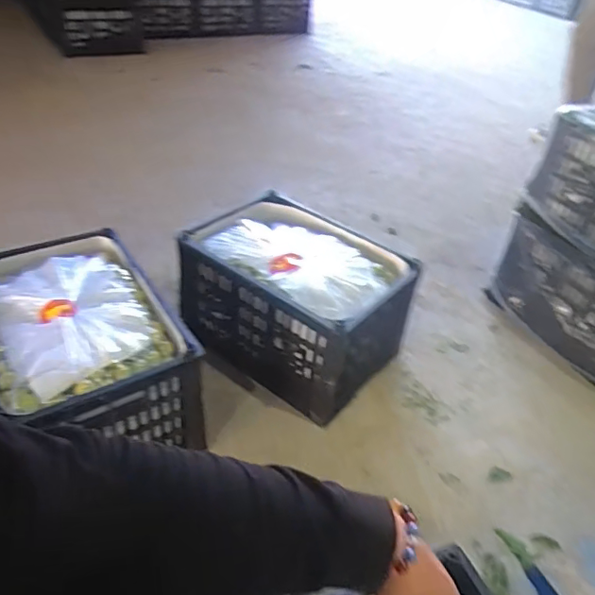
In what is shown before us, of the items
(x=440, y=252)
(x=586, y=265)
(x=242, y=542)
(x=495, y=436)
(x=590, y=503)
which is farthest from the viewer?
(x=440, y=252)

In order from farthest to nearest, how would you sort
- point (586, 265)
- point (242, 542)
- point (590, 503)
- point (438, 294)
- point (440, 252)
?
point (440, 252) > point (438, 294) > point (586, 265) > point (590, 503) > point (242, 542)

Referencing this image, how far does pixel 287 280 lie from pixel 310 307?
9.0 centimetres

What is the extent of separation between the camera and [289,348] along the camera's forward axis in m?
1.204

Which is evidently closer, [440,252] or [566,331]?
[566,331]

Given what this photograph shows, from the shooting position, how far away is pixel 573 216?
4.538 feet

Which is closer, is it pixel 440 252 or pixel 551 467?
pixel 551 467

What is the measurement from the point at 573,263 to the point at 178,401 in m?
1.067

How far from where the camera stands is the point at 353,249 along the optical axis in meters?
1.328

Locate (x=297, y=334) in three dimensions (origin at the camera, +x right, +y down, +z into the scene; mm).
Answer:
(-1, 80, 1163)

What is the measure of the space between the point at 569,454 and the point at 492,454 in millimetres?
184

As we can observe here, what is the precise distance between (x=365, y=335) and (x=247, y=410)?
33.1 centimetres

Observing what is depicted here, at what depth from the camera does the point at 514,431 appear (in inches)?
49.49

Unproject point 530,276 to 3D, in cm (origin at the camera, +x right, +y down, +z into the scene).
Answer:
(65.6, -6.0, 152.2)

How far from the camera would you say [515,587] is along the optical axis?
981mm

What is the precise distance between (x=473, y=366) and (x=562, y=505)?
1.366ft

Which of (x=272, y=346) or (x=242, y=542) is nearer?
(x=242, y=542)

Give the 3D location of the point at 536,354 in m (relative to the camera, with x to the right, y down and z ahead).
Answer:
(0.670, 0.160, 1.510)

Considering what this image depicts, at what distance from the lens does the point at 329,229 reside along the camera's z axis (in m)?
1.379

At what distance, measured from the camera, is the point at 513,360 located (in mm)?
1487

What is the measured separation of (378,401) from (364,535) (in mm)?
852

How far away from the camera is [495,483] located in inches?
44.96

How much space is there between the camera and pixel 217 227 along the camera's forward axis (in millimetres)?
1368
